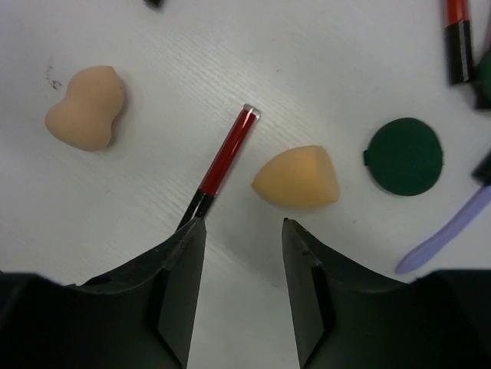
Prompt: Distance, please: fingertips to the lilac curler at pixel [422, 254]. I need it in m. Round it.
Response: 0.15 m

